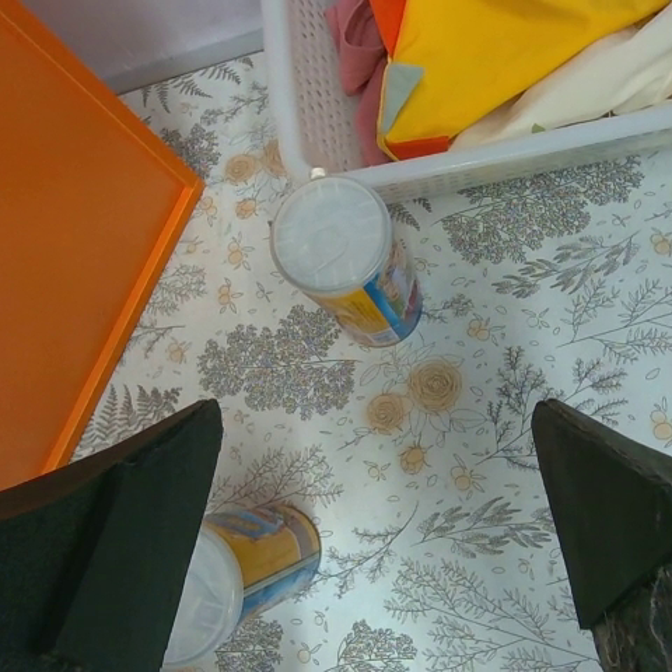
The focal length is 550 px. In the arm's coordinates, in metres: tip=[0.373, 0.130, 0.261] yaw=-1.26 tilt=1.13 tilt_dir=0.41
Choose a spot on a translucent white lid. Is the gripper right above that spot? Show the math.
Translucent white lid: pixel (329, 241)
Where the gripper would land: (454, 452)
Offset right in the image ≈ -0.049 m
Offset up in the image ≈ 0.101 m
Image right, in the arm's axes = (cos(yaw), sin(yaw)) = (cos(-1.26), sin(-1.26)) = (0.306, -0.952)
Image up, in the arm's axes = (-sin(yaw), cos(yaw)) = (0.952, 0.306)
Move = offset right × image right + offset up × image up = -0.049 × (0.306, -0.952) + 0.101 × (0.952, 0.306) = (0.081, 0.078) m
Target = tip + move = (0.373, 0.130) + (0.081, 0.078) = (0.454, 0.208) m
Distance to move = √(0.081² + 0.078²) = 0.112 m
Lined up (within 0.02 m)? 0.112 ≥ 0.02, so no
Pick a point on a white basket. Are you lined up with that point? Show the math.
White basket: pixel (311, 105)
Where the gripper would land: (454, 452)
Offset right in the image ≈ -0.084 m
Offset up in the image ≈ 0.234 m
Image right, in the arm's axes = (cos(yaw), sin(yaw)) = (cos(-1.26), sin(-1.26)) = (0.306, -0.952)
Image up, in the arm's axes = (-sin(yaw), cos(yaw)) = (0.952, 0.306)
Move = offset right × image right + offset up × image up = -0.084 × (0.306, -0.952) + 0.234 × (0.952, 0.306) = (0.197, 0.152) m
Target = tip + move = (0.373, 0.130) + (0.197, 0.152) = (0.570, 0.282) m
Distance to move = √(0.197² + 0.152²) = 0.249 m
Lined up (within 0.02 m)? 0.249 ≥ 0.02, so no
